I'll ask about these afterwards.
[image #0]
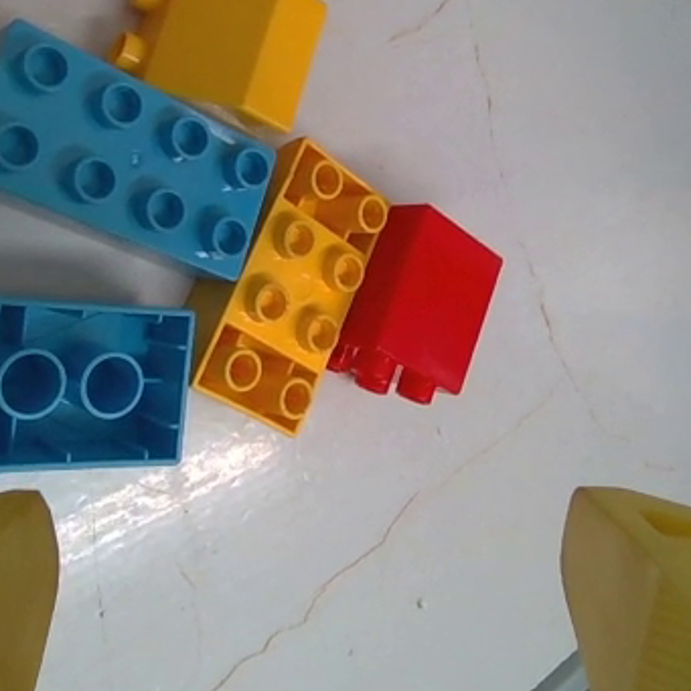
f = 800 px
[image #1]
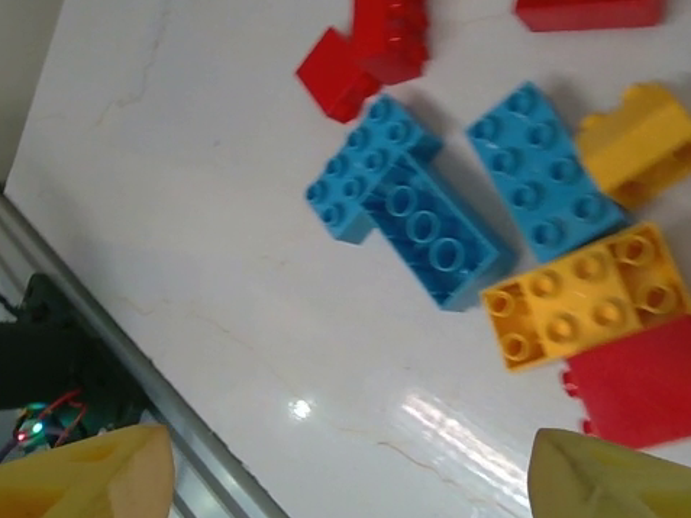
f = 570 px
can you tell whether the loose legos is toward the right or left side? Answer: right
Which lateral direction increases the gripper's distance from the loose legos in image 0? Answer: right
